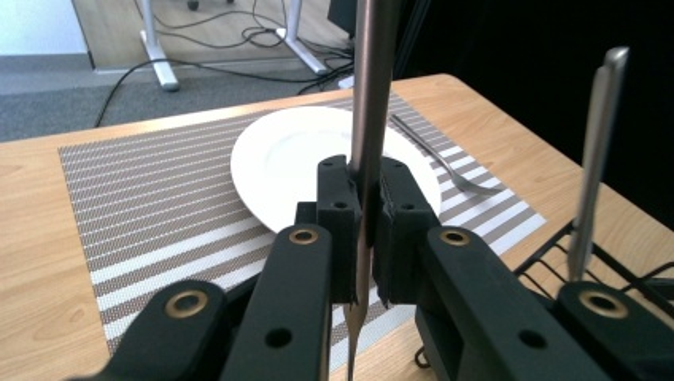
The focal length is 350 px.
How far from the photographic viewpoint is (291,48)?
6.354 feet

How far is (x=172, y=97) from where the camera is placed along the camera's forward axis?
1408 mm

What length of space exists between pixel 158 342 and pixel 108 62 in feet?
5.884

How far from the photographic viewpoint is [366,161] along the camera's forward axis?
3.58 inches

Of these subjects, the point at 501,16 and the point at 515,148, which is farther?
the point at 501,16

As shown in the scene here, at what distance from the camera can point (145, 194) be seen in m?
0.312

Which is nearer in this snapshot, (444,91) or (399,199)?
(399,199)

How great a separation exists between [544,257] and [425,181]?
0.509 ft

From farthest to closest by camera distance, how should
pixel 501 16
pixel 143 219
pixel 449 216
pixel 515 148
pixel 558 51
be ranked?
pixel 501 16 → pixel 558 51 → pixel 515 148 → pixel 449 216 → pixel 143 219

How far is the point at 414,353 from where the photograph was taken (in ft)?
0.872

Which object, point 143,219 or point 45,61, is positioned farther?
point 45,61

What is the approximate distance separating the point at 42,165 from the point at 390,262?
360 millimetres

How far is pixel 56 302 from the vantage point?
0.235 metres

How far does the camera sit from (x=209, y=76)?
1572mm

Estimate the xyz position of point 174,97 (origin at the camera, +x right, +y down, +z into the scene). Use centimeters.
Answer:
(-66.3, -38.0, 140.9)

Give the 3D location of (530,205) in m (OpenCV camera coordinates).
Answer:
(0.243, 0.020, 0.427)

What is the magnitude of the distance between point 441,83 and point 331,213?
61.2 cm

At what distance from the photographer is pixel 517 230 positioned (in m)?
0.388

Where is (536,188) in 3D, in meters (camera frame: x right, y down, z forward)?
(0.269, -0.002, 0.458)

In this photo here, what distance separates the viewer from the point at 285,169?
361mm

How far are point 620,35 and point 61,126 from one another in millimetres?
1759

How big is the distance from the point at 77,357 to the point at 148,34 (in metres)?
1.715

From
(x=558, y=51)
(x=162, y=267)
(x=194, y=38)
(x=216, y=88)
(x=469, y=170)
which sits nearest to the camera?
(x=162, y=267)
